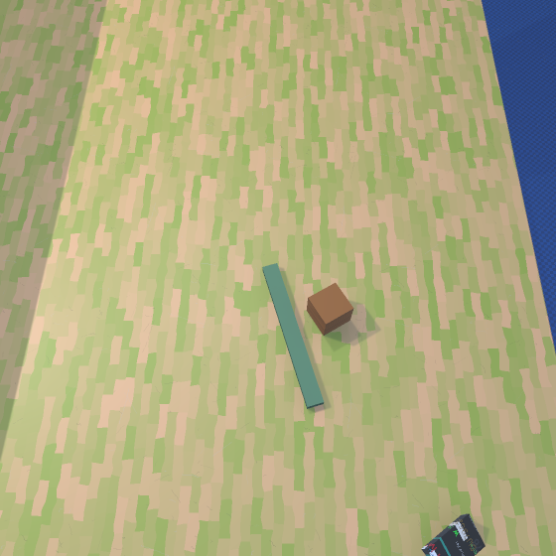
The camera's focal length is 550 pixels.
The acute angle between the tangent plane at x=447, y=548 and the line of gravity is 54°.
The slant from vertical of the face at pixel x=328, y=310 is 90°.
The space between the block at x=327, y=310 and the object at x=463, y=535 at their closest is 27cm.
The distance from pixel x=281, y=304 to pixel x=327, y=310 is 7cm.
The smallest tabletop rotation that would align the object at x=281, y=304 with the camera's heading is 16°.
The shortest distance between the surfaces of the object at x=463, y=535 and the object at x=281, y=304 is 20cm.
